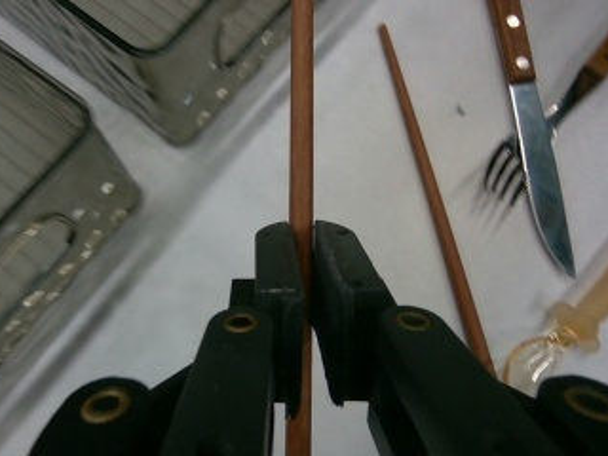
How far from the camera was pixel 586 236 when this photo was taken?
0.225m

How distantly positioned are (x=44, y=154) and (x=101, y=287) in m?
0.077

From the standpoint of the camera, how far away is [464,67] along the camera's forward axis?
24.5cm

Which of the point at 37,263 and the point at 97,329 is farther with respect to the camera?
the point at 97,329

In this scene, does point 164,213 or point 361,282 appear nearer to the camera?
point 361,282

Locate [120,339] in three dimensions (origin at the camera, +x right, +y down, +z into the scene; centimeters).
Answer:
(-8.5, 5.2, 18.5)

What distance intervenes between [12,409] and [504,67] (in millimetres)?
309

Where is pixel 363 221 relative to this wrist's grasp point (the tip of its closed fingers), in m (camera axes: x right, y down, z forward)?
(0.030, -0.011, 0.100)

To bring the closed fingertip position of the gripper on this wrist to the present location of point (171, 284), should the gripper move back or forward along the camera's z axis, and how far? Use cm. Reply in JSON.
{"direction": "forward", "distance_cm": 8.0}

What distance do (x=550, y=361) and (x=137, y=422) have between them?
21.0 centimetres

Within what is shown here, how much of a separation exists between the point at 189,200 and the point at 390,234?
0.104 m

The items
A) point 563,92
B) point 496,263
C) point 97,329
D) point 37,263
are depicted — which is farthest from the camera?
point 563,92

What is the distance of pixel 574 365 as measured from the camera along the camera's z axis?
0.676 feet

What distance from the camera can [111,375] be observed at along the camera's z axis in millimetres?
180

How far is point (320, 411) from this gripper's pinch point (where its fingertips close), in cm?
10.5

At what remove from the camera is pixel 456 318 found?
20.6cm

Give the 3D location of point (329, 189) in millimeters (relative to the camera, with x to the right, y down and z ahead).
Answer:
(13, -20, 216)

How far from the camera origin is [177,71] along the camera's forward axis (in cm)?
15.8

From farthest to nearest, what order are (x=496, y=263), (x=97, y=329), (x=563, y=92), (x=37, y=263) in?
(x=563, y=92) → (x=496, y=263) → (x=97, y=329) → (x=37, y=263)

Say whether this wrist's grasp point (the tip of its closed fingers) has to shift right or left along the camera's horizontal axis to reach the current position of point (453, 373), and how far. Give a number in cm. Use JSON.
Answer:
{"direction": "right", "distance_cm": 2.1}

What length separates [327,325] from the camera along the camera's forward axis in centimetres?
8.2

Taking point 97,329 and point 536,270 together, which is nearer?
point 97,329

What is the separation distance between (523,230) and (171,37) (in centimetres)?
19.1

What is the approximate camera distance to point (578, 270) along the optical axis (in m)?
0.219

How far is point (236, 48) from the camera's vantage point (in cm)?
18.9

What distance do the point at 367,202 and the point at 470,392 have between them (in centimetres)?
16.5

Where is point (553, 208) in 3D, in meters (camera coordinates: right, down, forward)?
(0.127, -0.010, 0.222)
